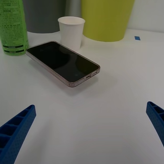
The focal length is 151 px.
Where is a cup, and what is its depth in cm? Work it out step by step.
Location: (71, 31)
Edges: (59, 31), (81, 35)
Apparent size = sqrt((81 - 59)^2 + (35 - 31)^2) = 22 px
Actual size ≈ 6.0 cm
Depth = focal length * actual size / apparent size = 151 * 6.0 / 22 = 41.2 cm
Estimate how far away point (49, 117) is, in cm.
23.2
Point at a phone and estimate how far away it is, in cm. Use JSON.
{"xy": [62, 61], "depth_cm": 30.1}
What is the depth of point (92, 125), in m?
0.226
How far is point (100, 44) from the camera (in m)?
0.484
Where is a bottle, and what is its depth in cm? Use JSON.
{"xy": [11, 14], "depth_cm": 32.5}
